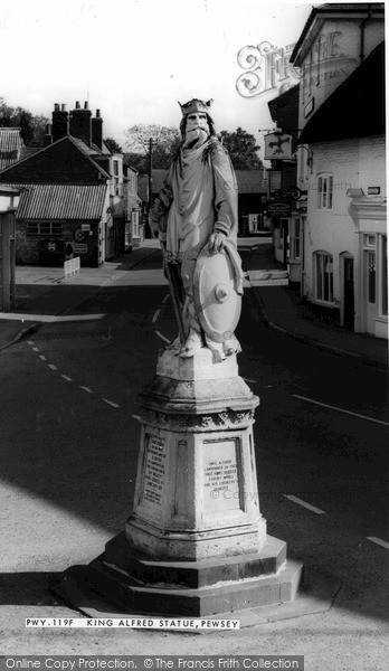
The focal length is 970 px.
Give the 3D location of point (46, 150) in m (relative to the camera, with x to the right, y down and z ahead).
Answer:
(-9.74, -12.16, 63.69)

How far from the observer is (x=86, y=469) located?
46.5 ft

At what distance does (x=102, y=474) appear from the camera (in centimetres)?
1387

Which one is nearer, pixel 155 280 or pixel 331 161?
pixel 331 161

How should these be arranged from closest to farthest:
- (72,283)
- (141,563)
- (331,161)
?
1. (141,563)
2. (331,161)
3. (72,283)

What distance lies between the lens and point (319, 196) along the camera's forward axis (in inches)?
1444

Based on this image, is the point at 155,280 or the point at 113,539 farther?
the point at 155,280

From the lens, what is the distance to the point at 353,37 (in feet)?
114

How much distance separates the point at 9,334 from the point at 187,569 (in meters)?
23.2

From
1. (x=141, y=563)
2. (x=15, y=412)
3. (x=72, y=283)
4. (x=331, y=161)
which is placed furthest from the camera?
(x=72, y=283)

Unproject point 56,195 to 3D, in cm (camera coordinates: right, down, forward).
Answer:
(-899, -914, 6309)

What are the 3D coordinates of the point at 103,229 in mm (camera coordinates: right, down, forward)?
(-6036, -6999, 64188)

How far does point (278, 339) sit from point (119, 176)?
139 feet

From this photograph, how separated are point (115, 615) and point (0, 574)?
1769 millimetres

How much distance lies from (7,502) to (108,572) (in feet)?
12.2

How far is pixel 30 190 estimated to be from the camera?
63.9 metres

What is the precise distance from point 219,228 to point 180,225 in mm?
440

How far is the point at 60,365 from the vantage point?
24.9m

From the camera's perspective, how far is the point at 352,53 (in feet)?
116

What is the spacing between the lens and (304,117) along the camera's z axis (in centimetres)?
4122

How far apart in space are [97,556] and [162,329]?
74.0 feet

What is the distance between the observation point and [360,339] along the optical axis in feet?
97.6

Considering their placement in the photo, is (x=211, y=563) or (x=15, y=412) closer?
(x=211, y=563)
